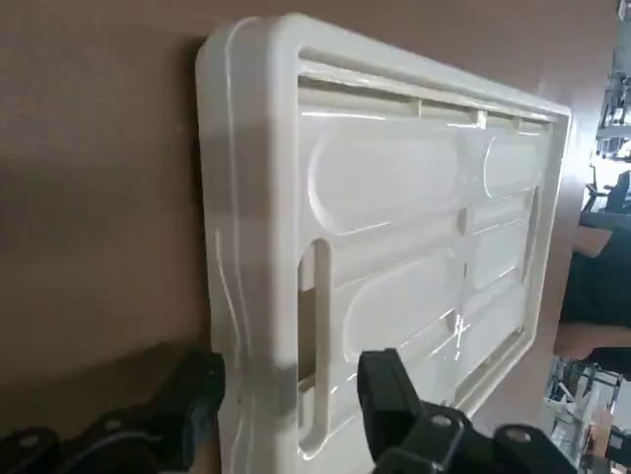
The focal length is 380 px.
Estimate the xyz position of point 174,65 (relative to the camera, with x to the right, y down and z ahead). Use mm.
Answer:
(-57, -70, 151)

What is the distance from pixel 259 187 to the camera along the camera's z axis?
135 mm

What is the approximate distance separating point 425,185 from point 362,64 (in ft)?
0.339

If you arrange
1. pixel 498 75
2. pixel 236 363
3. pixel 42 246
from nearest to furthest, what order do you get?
1. pixel 42 246
2. pixel 236 363
3. pixel 498 75

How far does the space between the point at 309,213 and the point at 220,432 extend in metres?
0.119

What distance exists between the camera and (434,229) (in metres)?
0.258

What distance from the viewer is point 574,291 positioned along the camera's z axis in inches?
47.61

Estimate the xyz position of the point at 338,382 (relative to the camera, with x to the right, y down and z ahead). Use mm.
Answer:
(11, 77, 206)

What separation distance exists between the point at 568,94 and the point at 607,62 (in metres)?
0.283

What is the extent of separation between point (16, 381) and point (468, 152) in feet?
0.924

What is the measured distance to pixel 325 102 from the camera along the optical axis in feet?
0.530

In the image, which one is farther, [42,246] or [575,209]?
[575,209]

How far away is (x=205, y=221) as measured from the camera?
16.4cm

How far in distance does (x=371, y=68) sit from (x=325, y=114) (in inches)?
1.05

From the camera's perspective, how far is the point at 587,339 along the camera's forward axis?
1.191 metres

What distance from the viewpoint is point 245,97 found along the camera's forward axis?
0.131 m

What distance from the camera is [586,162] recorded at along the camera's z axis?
0.731 metres

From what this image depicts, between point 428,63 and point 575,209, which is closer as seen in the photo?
point 428,63

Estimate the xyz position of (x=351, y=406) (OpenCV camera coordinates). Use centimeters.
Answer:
(1.9, 9.5, 21.9)

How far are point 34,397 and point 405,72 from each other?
20.0cm

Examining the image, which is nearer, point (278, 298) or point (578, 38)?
point (278, 298)

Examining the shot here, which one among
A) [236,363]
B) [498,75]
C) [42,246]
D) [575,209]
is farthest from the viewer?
[575,209]

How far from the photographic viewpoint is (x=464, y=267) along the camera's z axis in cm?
30.7
